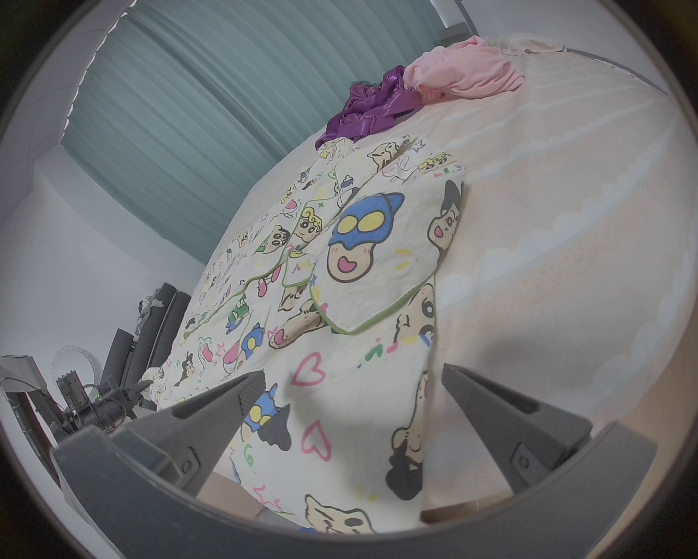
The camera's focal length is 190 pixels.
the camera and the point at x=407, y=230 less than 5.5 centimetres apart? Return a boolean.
False

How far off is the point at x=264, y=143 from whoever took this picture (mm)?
1210 millimetres

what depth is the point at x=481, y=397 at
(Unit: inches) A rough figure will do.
2 inches

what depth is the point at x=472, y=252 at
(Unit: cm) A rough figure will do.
9 centimetres

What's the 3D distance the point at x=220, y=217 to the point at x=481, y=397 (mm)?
2168 millimetres

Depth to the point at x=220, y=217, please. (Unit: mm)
1616 millimetres

